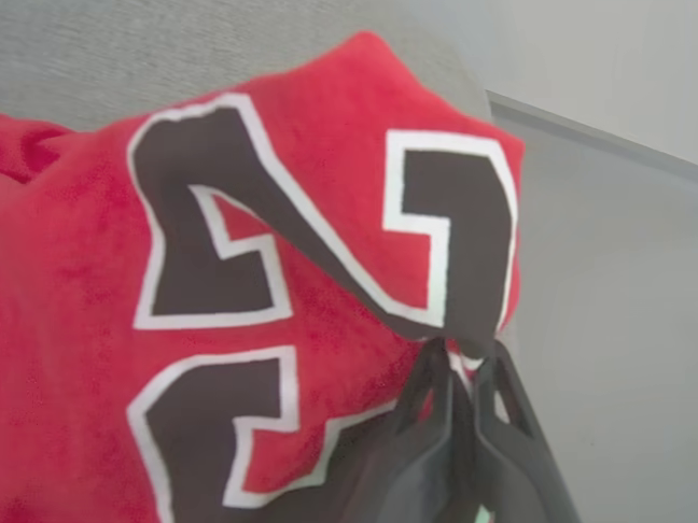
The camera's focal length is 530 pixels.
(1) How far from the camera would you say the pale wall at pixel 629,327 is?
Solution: 67.3 centimetres
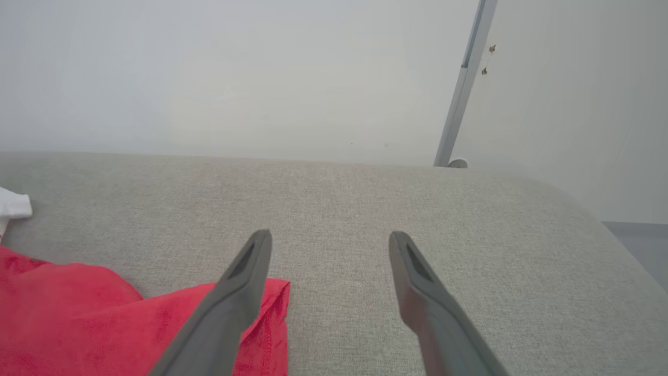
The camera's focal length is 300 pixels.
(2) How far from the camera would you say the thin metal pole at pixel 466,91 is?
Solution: 57.9 centimetres
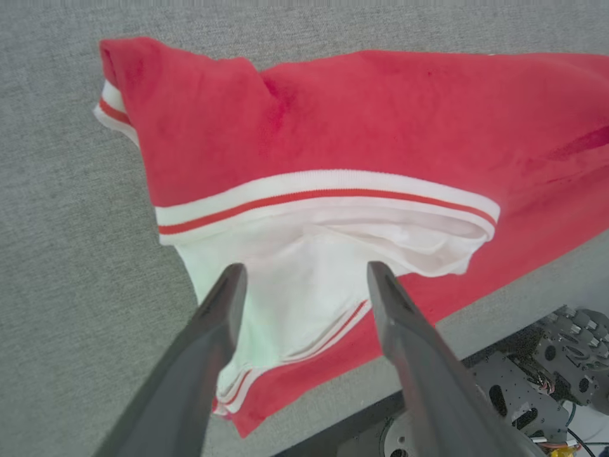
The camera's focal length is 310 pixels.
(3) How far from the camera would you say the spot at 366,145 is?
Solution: 14.8 centimetres
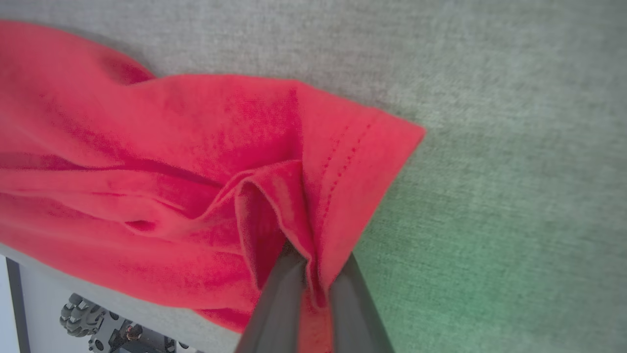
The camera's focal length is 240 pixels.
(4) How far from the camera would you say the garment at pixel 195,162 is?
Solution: 9.5 centimetres
